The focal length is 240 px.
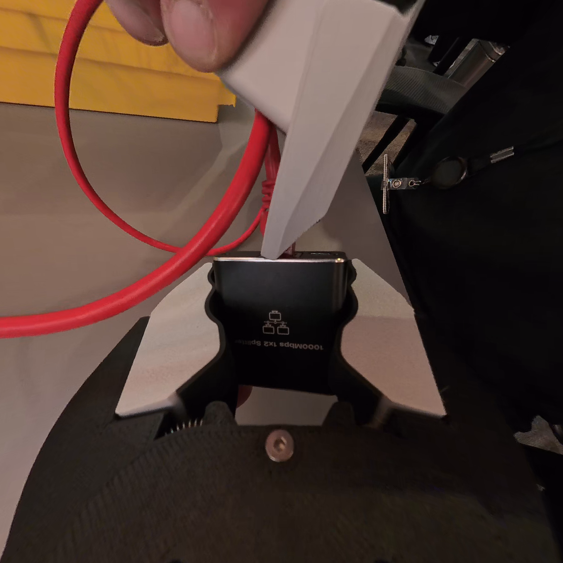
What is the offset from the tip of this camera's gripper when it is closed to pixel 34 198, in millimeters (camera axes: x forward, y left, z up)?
(60, 212, 60)

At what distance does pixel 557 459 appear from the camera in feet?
1.031

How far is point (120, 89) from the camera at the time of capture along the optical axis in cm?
22.7

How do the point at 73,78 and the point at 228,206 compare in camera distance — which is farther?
the point at 73,78

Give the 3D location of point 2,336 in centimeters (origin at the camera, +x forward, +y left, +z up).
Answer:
(7.0, 8.3, -1.6)

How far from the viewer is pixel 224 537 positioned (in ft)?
0.125

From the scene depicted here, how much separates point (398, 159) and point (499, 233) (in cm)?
29.6

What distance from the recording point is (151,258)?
0.696 feet

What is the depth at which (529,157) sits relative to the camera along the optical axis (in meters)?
0.197

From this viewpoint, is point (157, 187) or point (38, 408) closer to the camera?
point (38, 408)

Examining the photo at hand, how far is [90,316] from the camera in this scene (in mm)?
72

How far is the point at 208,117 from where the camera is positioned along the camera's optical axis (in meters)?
0.271

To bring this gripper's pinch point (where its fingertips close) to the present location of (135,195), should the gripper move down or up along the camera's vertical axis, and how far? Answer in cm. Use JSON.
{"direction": "up", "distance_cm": 7.2}

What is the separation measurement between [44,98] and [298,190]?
0.316m

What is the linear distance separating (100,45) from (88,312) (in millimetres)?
250

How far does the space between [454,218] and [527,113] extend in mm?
94

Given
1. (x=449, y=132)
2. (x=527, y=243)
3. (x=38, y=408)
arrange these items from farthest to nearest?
(x=449, y=132)
(x=527, y=243)
(x=38, y=408)

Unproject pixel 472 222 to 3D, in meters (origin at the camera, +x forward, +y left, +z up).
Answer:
(0.229, -0.185, 0.057)

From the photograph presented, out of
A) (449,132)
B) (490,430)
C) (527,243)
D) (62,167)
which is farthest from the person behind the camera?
(449,132)

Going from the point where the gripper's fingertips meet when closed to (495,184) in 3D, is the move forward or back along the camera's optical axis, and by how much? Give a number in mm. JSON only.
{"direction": "forward", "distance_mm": 72}

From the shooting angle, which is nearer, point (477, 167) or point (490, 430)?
point (490, 430)

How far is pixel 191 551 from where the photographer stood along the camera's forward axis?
0.121 feet

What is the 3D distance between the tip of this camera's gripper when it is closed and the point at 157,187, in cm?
17.6

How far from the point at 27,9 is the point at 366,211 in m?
0.331

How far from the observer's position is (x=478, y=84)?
0.248 meters

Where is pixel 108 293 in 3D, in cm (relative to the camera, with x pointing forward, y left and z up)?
(19.4, 14.2, -1.0)
